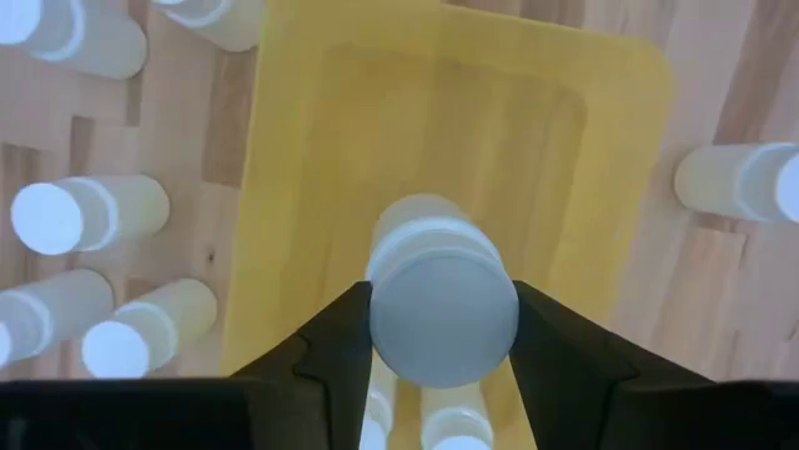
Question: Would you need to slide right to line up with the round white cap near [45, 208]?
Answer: no

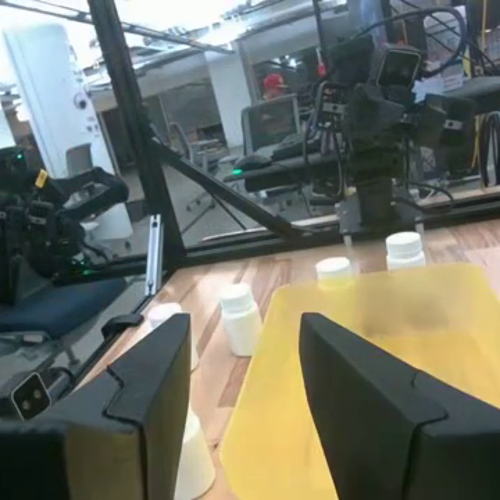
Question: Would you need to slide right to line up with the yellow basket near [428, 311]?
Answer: yes

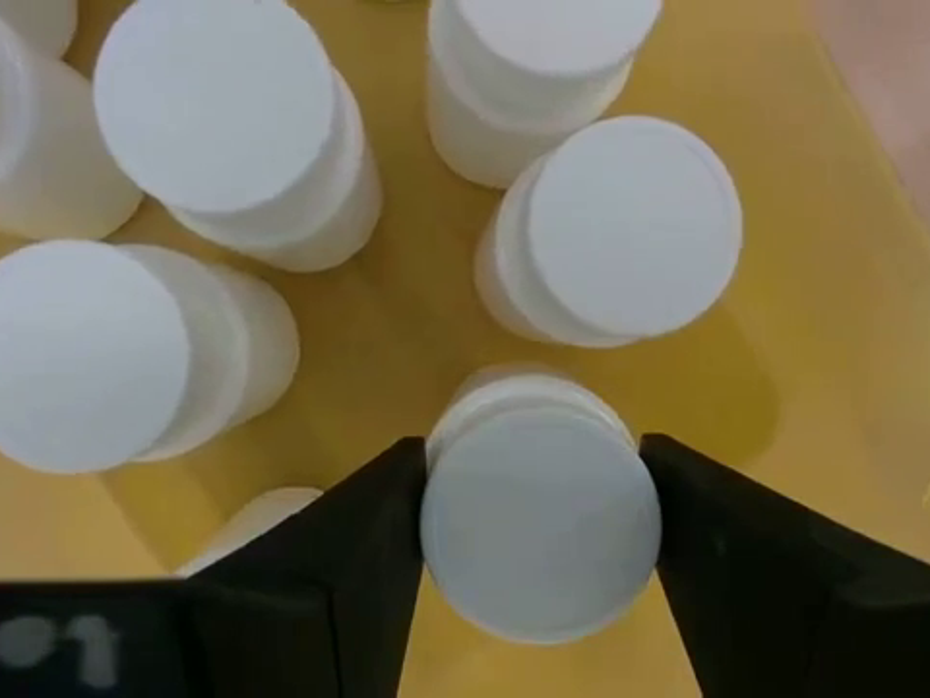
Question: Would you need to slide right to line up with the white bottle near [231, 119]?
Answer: no

